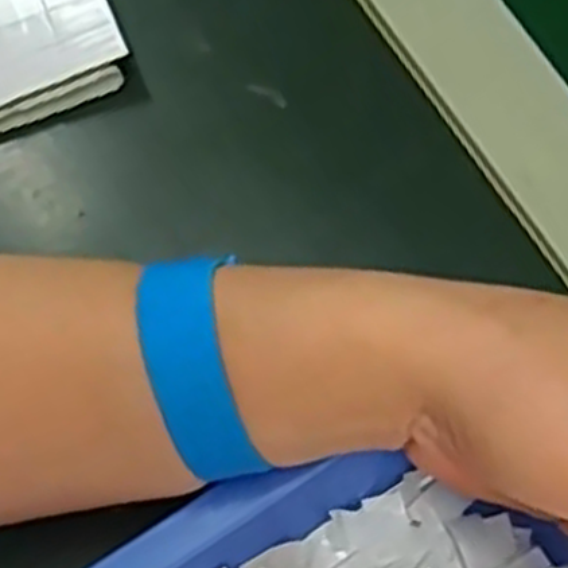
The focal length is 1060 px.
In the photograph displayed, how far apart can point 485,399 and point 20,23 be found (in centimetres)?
22.8

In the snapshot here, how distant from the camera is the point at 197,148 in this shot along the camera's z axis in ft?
1.235

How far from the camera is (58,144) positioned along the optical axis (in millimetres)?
379

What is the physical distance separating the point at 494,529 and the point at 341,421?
0.079 metres

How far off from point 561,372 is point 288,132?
6.84 inches

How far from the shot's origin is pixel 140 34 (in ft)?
1.286

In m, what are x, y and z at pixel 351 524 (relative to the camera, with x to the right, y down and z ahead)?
(0.020, 0.072, 0.314)

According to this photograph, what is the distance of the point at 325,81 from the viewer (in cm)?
38.2

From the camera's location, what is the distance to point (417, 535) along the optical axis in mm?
312

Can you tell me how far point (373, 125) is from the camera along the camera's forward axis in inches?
14.80

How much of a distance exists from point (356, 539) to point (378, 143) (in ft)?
0.461

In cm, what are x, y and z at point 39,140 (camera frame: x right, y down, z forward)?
(-8.3, -4.8, 37.9)

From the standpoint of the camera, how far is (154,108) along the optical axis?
0.385 metres

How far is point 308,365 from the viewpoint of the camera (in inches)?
10.02

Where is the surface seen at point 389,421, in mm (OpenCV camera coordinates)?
(26, 34, 262)

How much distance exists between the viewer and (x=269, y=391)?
261mm

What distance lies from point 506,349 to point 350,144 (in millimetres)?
155

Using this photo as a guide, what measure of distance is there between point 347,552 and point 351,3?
0.196m
